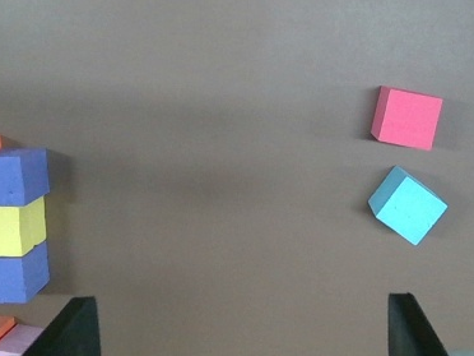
Prompt: What about the pink block at pixel (405, 120), within 0.8 m of the jaw tips? True or false?
Response: True.

